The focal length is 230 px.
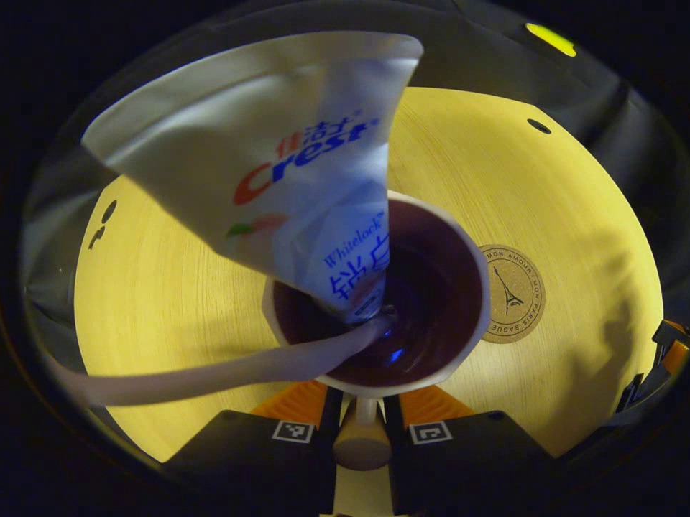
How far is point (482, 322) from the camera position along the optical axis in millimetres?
63

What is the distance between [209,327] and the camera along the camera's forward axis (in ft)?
0.546

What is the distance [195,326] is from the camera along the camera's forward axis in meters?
0.167

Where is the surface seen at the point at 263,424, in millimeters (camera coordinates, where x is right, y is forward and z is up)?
(-34, 63, -72)

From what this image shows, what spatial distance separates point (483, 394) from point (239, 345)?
0.659ft

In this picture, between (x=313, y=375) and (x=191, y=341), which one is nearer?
(x=313, y=375)

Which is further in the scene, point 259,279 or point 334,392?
point 259,279

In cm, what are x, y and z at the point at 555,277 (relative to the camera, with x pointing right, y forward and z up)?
(20.2, 15.2, -1.9)

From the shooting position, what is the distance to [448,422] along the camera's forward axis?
61mm

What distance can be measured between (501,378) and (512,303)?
7.3 cm

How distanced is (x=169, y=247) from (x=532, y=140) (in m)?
0.526

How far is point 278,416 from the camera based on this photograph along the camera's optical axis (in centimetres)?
7.5

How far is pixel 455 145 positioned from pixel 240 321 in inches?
11.86

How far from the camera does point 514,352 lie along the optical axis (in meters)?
0.136

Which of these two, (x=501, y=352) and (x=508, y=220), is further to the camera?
(x=508, y=220)

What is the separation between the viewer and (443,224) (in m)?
0.079

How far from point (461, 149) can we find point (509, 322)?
0.704ft

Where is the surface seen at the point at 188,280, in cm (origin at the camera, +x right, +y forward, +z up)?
(-15.1, 18.3, -2.2)

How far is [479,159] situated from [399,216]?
20.9 centimetres

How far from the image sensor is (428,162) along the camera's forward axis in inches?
8.19

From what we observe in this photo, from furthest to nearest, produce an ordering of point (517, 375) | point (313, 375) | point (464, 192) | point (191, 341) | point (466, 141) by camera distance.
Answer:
point (466, 141)
point (464, 192)
point (191, 341)
point (517, 375)
point (313, 375)

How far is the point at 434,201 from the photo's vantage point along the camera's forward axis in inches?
7.48

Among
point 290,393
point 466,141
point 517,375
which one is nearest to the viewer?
point 290,393
